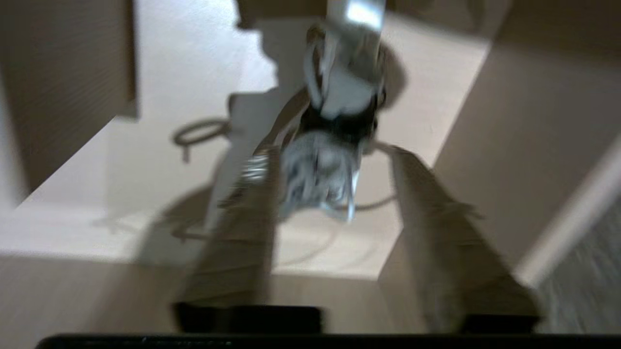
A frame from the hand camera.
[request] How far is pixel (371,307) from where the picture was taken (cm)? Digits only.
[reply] 31.4
